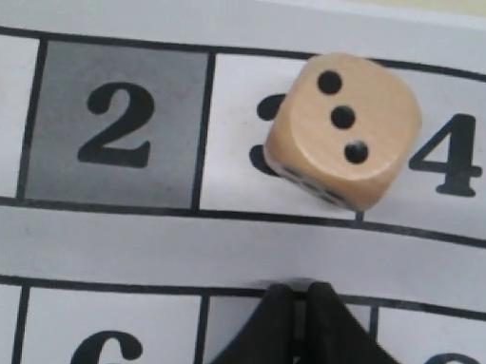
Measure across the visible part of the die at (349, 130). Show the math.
Physical span ≈ 3.0 cm
Edges: (285, 96), (404, 160)
Span in pixels = √((404 - 285)² + (160 - 96)²) = 135 px
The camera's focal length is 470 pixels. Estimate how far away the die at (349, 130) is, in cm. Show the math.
Depth = focal length × physical span / span in pixels = 470 × 3.0 / 135 = 10.4 cm
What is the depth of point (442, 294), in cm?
12.9
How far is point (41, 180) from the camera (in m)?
0.127
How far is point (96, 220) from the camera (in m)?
0.127
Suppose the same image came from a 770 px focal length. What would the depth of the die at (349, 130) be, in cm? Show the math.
Depth = focal length × physical span / span in pixels = 770 × 3.0 / 135 = 17.1 cm
